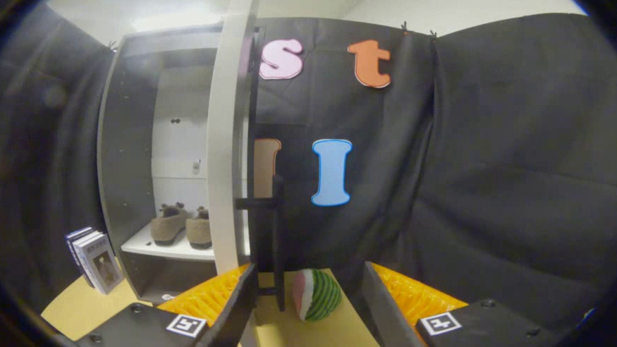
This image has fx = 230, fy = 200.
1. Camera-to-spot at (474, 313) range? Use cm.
Approx. 5.9 centimetres
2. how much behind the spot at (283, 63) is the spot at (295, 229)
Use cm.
Approx. 16.1 centimetres
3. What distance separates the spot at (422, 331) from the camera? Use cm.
Approx. 6.1 centimetres
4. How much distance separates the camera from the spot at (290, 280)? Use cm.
Approx. 86.7 centimetres
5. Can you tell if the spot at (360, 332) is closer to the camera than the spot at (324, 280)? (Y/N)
Y
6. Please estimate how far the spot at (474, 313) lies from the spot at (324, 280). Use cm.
Approx. 78.1 centimetres
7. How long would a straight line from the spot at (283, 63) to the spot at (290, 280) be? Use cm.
Approx. 103.3 centimetres
